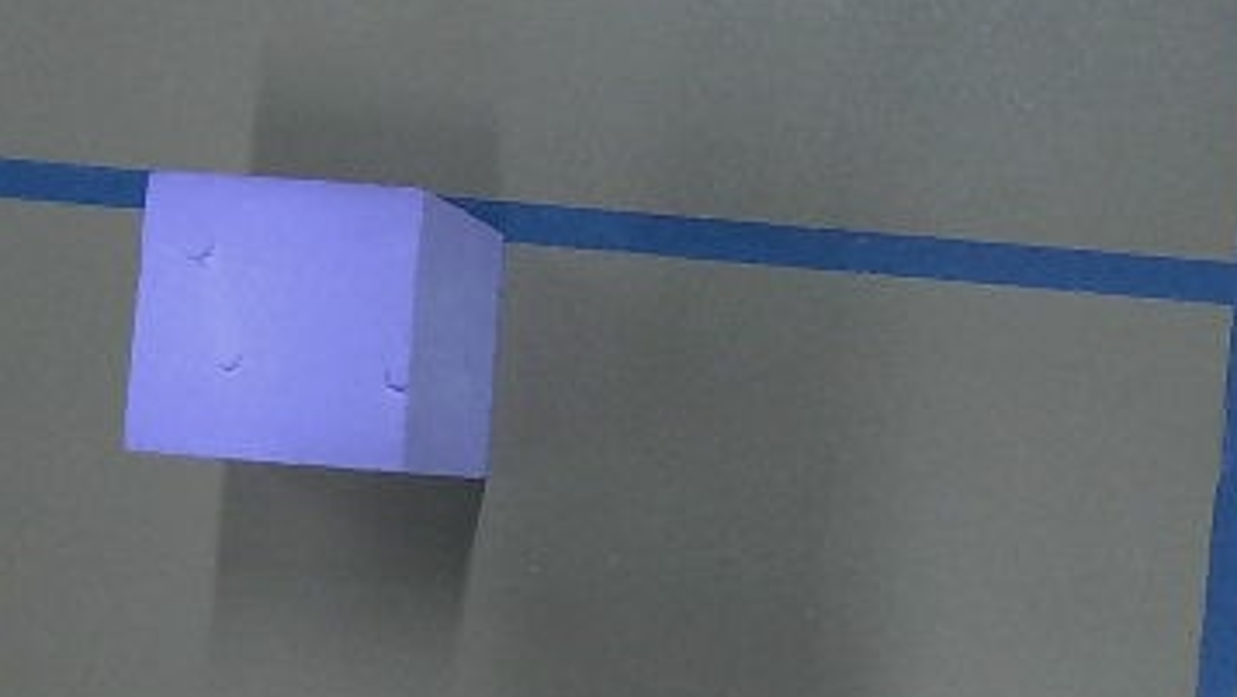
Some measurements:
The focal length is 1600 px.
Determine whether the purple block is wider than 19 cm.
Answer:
nope
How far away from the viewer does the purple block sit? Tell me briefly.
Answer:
Roughly 33.8 cm.
